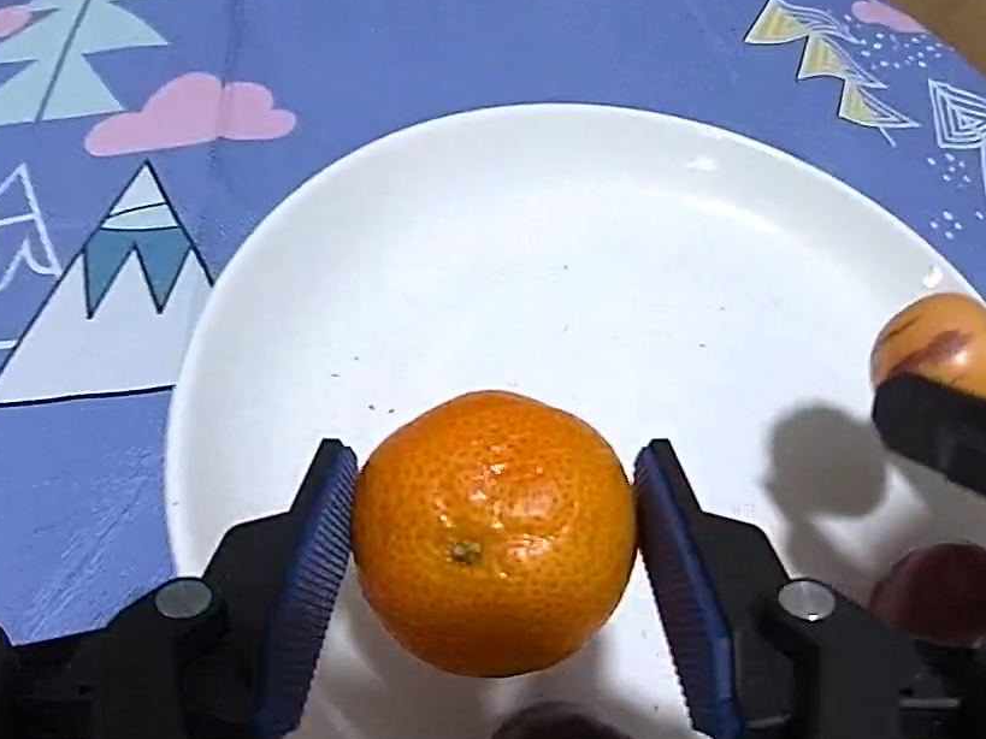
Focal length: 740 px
How broad is the big mandarin at pixel [494, 524] (metres)?
Answer: 0.043 m.
For this image, determine the depth of the white oval plate. Measure in metres.
Answer: 0.242 m.
